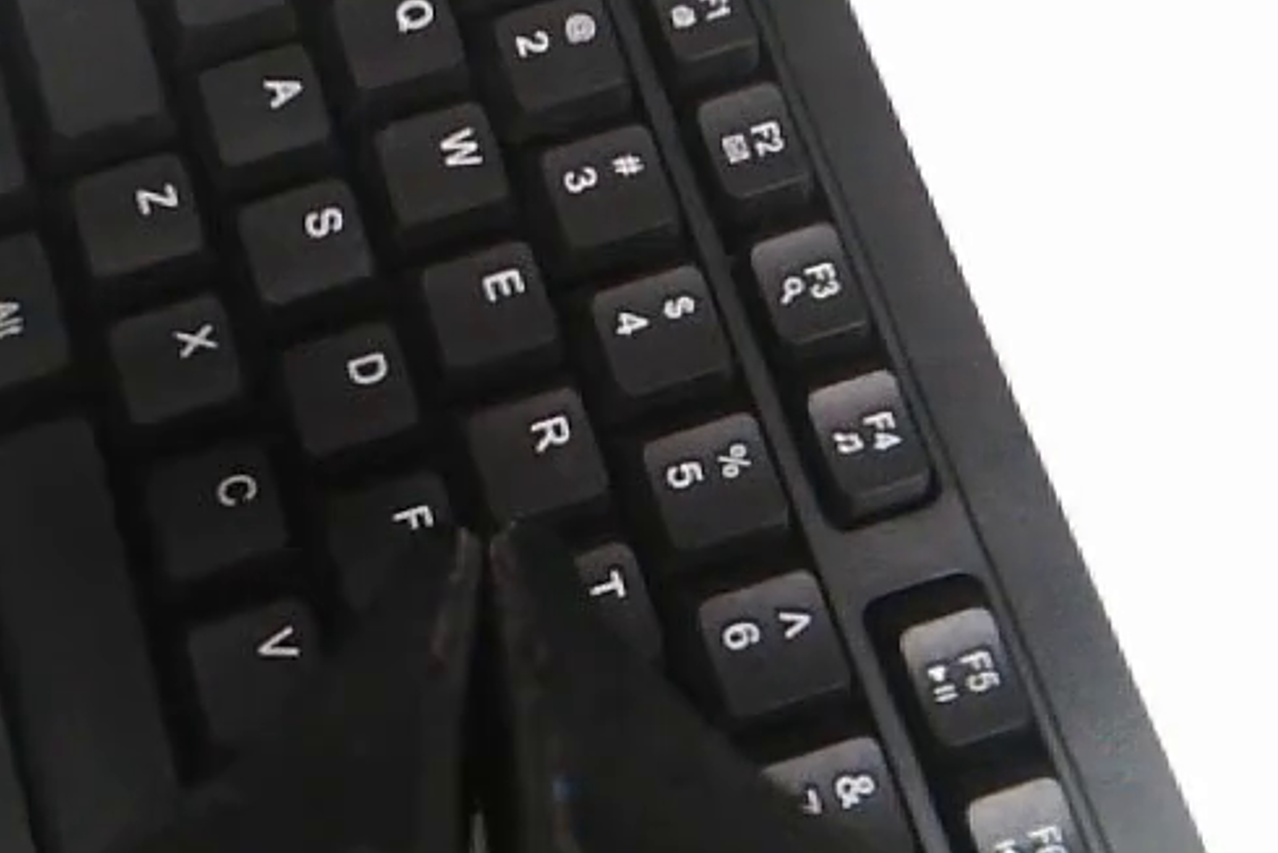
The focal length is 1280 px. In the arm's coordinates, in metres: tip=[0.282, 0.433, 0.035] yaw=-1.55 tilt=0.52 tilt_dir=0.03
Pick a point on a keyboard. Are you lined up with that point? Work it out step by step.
Keyboard: pixel (303, 170)
Going straight down, the gripper lands at: (476, 661)
Error right in the picture ≈ -0.023 m
Error up in the picture ≈ 0.059 m
Picture right, in the arm's axes = (cos(yaw), sin(yaw)) = (cos(-1.55), sin(-1.55)) = (0.021, -1.000)
Picture up, in the arm's axes = (-sin(yaw), cos(yaw)) = (1.000, 0.021)
Move = error right · picture right + error up · picture up = -0.023 · (0.021, -1.000) + 0.059 · (1.000, 0.021) = (0.059, 0.024) m
Target = tip + move = (0.282, 0.433) + (0.059, 0.024) = (0.341, 0.457) m
Distance to move = √(0.059² + 0.024²) = 0.064 m
Lined up (within 0.02 m)? 0.064 ≥ 0.02, so no
